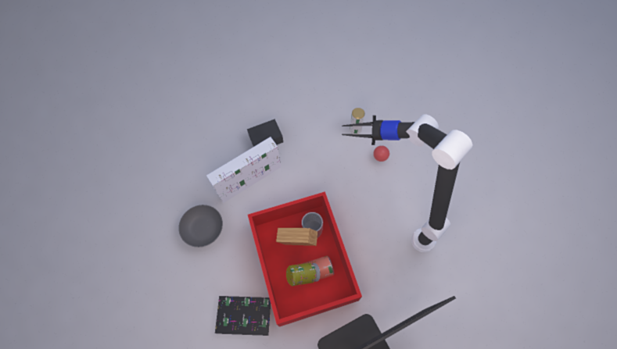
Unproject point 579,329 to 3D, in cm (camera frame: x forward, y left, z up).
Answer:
(146.2, -94.9, -54.3)

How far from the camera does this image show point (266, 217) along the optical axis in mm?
1579

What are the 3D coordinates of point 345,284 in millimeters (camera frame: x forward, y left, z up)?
(1534, -135, -406)

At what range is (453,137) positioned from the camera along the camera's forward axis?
1017mm

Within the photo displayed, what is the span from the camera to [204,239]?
5.284 feet

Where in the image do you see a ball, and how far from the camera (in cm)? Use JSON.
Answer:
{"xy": [381, 153], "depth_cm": 168.2}

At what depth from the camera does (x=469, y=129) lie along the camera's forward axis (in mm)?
1790

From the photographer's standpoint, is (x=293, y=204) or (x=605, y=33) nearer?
(x=293, y=204)

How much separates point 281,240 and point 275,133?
472 millimetres

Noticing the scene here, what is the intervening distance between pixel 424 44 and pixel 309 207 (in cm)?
98.6

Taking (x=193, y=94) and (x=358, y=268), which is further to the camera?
(x=193, y=94)

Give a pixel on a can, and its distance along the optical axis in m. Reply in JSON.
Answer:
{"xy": [356, 119], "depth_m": 1.673}

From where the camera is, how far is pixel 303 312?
1.385m

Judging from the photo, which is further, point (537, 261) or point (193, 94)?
point (193, 94)

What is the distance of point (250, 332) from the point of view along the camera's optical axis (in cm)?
145.9

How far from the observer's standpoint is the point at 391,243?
159.7 cm

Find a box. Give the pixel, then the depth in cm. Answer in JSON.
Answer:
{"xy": [265, 133], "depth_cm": 173.3}

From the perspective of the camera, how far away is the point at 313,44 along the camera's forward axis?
1.992 m

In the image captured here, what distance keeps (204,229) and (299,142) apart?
1.745ft

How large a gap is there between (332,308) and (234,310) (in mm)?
354

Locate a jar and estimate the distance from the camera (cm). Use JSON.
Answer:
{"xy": [303, 274], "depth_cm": 139.5}
